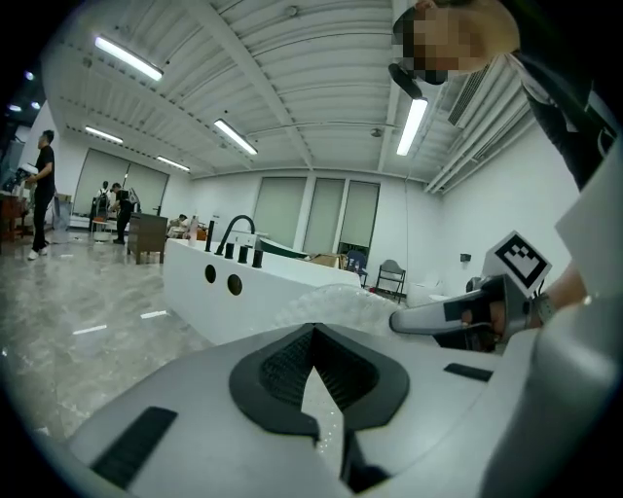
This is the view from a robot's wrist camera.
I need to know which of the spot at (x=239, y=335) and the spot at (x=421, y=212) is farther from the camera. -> spot at (x=421, y=212)
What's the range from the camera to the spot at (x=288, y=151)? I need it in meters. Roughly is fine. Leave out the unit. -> 3.3
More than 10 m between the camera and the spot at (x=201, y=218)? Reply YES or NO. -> NO
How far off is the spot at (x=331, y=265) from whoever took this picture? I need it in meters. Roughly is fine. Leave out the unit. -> 2.1
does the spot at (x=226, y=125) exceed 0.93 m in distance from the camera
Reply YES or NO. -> YES
